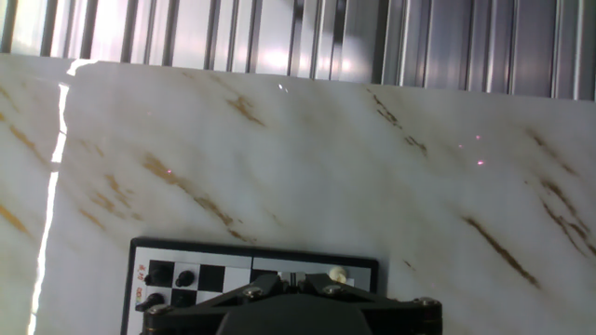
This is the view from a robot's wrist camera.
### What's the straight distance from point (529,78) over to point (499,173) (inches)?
3.6

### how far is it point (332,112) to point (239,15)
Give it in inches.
5.1

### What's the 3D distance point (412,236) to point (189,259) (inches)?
7.9

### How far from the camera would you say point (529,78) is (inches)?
15.3

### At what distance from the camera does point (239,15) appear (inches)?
15.8

